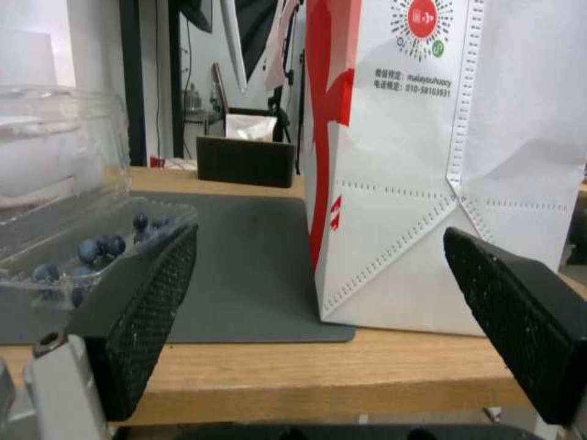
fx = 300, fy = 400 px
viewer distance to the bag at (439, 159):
0.220 meters
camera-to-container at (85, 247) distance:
0.311 meters
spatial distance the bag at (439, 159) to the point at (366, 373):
0.130 meters
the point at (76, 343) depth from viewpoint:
0.065 meters
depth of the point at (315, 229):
0.299 meters
